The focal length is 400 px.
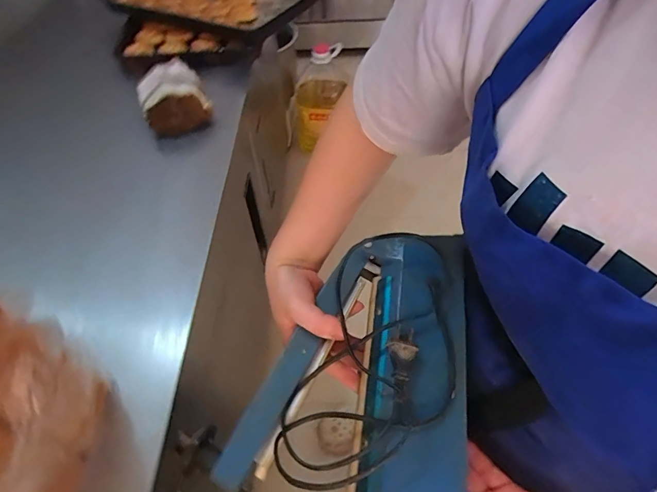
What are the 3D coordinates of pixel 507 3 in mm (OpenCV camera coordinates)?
(94, -128, 216)

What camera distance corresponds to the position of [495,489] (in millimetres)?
360

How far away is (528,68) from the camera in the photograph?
215 mm

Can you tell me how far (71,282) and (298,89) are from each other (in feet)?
4.25

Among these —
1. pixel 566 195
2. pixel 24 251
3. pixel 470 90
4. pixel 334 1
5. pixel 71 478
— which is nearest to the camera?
pixel 566 195

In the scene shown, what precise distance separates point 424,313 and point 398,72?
0.687 ft

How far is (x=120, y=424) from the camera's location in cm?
49.8

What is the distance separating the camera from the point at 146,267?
172.2cm

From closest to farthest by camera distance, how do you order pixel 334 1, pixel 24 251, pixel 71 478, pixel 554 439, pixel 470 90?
pixel 470 90
pixel 554 439
pixel 71 478
pixel 24 251
pixel 334 1

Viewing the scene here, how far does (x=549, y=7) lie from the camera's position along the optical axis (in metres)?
0.20

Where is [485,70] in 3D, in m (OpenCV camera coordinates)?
(0.095, -0.107, 0.250)

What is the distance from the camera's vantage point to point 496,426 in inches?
14.31

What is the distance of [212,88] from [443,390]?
831 mm

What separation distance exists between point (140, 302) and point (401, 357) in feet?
5.72

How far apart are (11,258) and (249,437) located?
5.534 ft

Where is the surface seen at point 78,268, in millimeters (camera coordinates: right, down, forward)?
(-1056, 95, 1660)

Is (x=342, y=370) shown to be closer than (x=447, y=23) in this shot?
No

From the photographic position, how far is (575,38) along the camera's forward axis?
7.57 inches

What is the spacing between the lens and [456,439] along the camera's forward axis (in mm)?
328

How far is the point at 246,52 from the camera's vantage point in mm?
1037

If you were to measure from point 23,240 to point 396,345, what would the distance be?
5.640 ft

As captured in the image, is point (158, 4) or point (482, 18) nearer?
point (482, 18)
